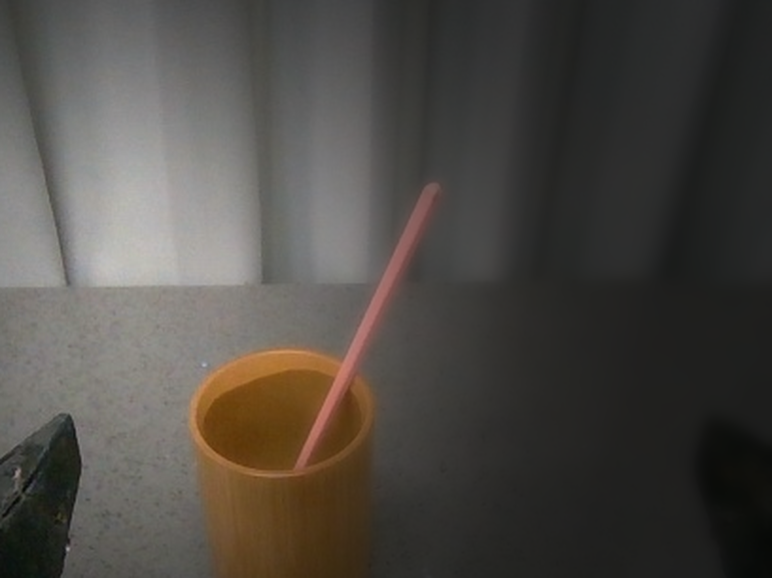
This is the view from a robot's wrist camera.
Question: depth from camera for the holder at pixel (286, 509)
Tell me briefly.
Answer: 308 millimetres or so.

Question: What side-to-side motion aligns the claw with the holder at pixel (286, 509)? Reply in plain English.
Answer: Roughly 18 millimetres to the left for the holder at pixel (286, 509).

